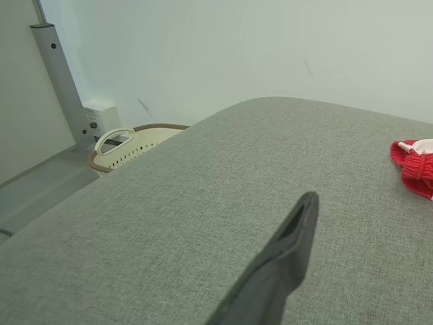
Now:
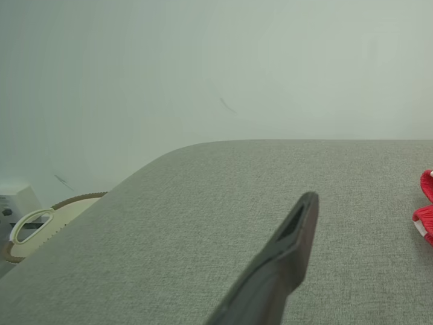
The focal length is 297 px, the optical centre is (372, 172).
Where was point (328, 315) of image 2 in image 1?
[399, 274]
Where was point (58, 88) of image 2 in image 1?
[158, 21]
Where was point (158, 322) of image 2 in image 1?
[246, 243]
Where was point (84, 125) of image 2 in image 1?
[175, 60]
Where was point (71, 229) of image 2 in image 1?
[167, 148]
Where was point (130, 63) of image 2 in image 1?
[227, 9]
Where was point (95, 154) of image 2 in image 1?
[179, 88]
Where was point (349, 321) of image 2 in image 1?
[418, 284]
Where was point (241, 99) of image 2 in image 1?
[321, 62]
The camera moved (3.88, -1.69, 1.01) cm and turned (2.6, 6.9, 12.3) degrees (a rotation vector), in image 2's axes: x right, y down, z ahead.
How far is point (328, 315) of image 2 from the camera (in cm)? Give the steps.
Same point in image 1: (399, 274)
Lens distortion: small
With the camera's turn undone = (399, 274) rotated by (-2.6, -6.9, -12.3) degrees = (386, 284)
Shift in x = 386 - 328 = 58 px
Pixels from centre = 386 - 372 = 14 px
Depth = (focal length · move right - pixels from centre · move ahead) / shift = (297 · 3.88 - 14 · 1.01) / 58 = (1152.36 - 14.14) / 58 = 1138.22 / 58 = 19.6 cm
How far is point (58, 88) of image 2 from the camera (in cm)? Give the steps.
Same point in image 1: (158, 21)
Lens distortion: too large to triangulate
Depth by eye ≈ 54.4 cm
